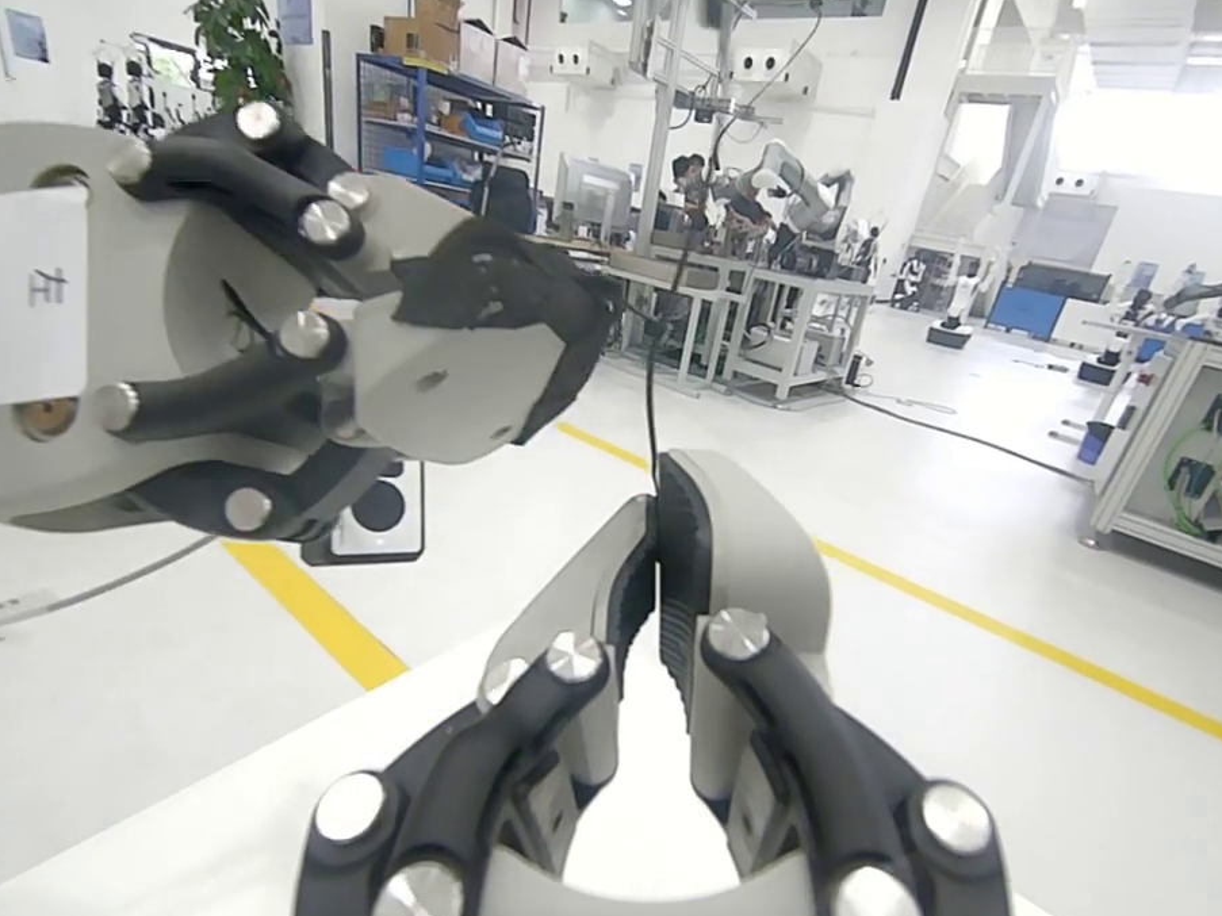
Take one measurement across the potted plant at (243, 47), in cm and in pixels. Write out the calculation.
Real size ≈ 48.1 cm
Opposite edges: (209, 56), (278, 39)
Size in the image = √((278 - 209)² + (56 - 39)²) = 71 px
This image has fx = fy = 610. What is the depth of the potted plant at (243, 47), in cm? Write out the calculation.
Distance from the camera = focal length × real size / size in the image = 610 × 48.1 / 71 = 413.3 cm
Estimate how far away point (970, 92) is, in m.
5.407
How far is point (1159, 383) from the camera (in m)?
2.491
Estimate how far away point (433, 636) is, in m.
1.432
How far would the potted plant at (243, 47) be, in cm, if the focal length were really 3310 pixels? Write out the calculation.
Distance from the camera = focal length × real size / size in the image = 3310 × 48.1 / 71 = 2242.4 cm
